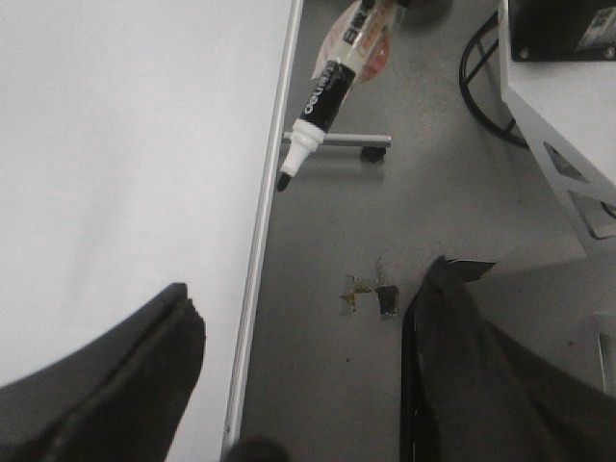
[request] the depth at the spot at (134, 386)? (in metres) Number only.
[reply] 0.078
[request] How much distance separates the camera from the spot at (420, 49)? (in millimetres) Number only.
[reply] 1386
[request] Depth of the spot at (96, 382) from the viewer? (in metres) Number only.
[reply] 0.070
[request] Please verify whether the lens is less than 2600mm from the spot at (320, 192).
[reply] yes
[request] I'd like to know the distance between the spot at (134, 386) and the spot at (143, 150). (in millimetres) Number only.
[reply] 333
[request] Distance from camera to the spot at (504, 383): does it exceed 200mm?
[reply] no
